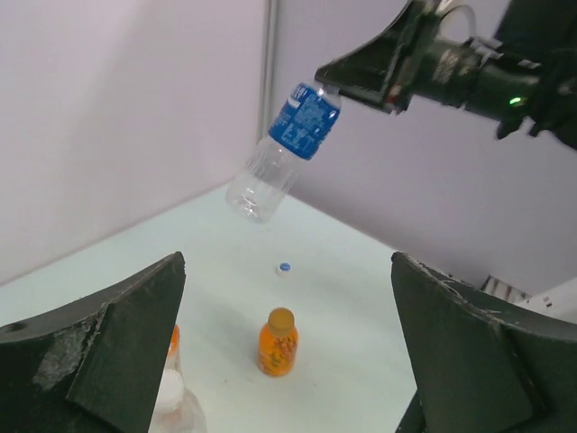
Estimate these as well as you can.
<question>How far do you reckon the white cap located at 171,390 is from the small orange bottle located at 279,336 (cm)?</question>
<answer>about 22.6 centimetres</answer>
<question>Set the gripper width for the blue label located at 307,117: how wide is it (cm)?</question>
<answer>about 5.8 centimetres</answer>
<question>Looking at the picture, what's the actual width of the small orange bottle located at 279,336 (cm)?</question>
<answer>about 5.8 centimetres</answer>
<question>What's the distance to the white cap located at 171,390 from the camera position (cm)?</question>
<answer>about 32.4 centimetres</answer>
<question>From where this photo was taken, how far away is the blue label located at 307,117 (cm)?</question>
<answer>about 39.7 centimetres</answer>
